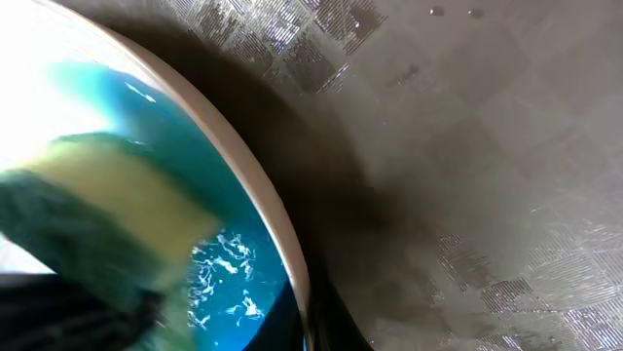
Work out how far point (x=53, y=155) is from point (x=367, y=238). Give it in mm.
About 93 millimeters.

Work out how far point (x=398, y=43) is from point (x=49, y=105). Give it in mm.
About 120 millimeters.

Work out how far point (x=236, y=121) is from point (x=245, y=219). Give it in mm.
About 28 millimeters.

Point (x=568, y=187) closer than point (x=49, y=105)? Reply YES or NO.
YES

What depth does the camera see point (x=367, y=238) at in mm?
It's 84 millimeters away.

